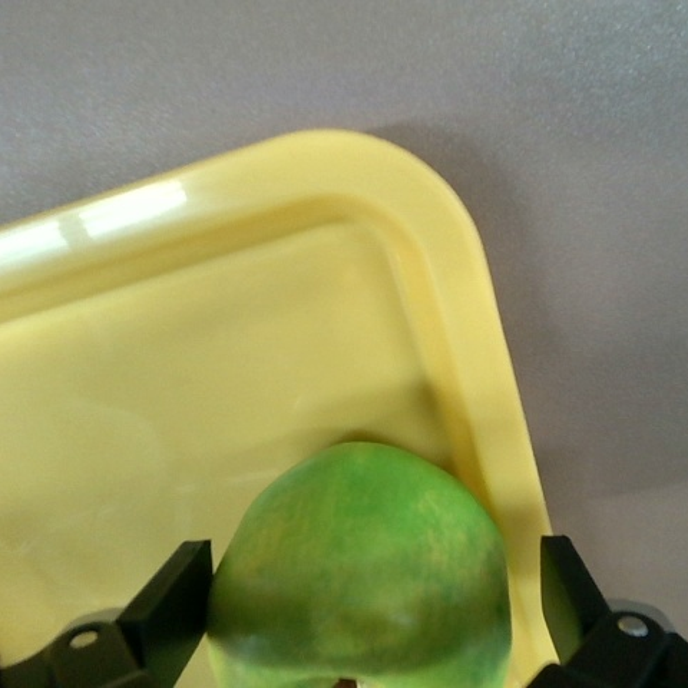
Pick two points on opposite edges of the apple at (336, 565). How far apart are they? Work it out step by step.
Physical size ≈ 6.9 cm
Endpoints: (220, 565), (505, 565)
Apparent size = 505 − 220 = 285 px
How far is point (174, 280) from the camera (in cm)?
14.9
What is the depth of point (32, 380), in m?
0.162
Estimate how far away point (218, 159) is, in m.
0.117
